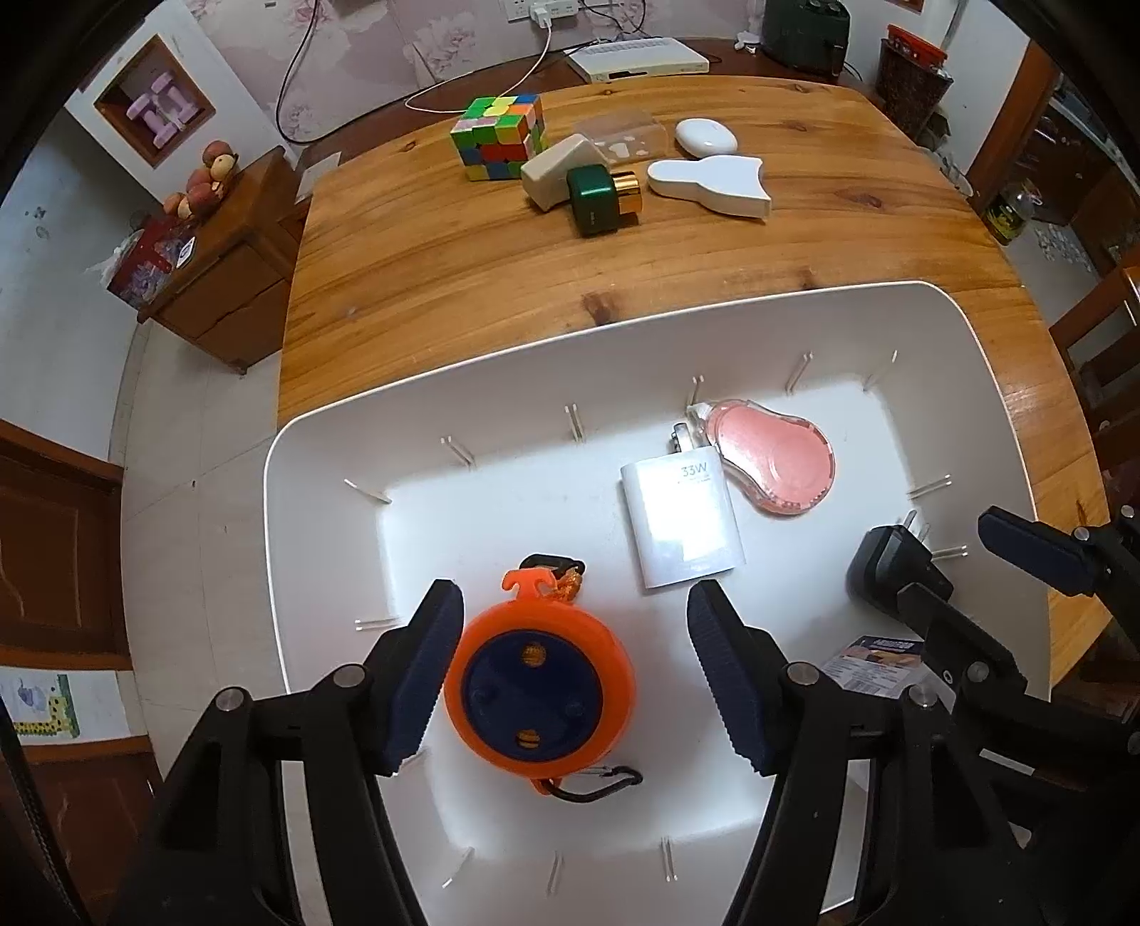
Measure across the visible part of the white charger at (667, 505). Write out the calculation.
Physical size ≈ 4.4 cm
Edges: (629, 515), (727, 491)
Apparent size = √((727 − 629)² + (515 − 491)²) = 101 px
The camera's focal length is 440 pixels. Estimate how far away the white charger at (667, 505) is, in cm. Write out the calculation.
Distance from the camera = focal length × physical size ÷ apparent size = 440 × 4.4 ÷ 101 = 19.2 cm
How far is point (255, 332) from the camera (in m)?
0.990
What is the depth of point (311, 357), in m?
0.264
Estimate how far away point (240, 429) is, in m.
1.073
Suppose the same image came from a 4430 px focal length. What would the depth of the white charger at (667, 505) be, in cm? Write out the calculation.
Distance from the camera = focal length × physical size ÷ apparent size = 4430 × 4.4 ÷ 101 = 193.0 cm
